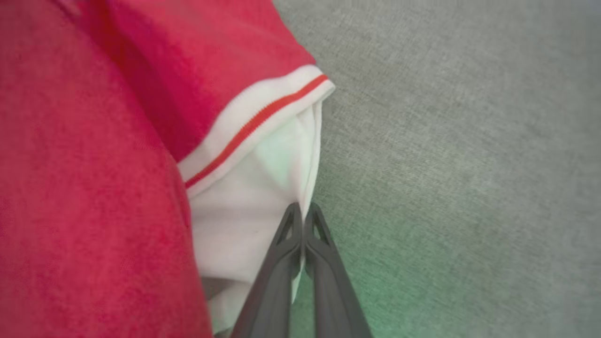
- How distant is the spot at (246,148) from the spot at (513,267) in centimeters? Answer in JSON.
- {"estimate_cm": 12.9}
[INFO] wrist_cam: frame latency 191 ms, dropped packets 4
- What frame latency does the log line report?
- The log reports a frame latency of 191 ms.
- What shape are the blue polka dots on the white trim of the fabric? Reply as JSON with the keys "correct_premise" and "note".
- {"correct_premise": false, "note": "The white trim has no blue polka dots; it has a red stripe."}
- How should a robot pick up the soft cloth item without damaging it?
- Pinch a fold and lift gently.
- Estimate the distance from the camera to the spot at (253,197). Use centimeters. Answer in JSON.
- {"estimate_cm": 9.4}
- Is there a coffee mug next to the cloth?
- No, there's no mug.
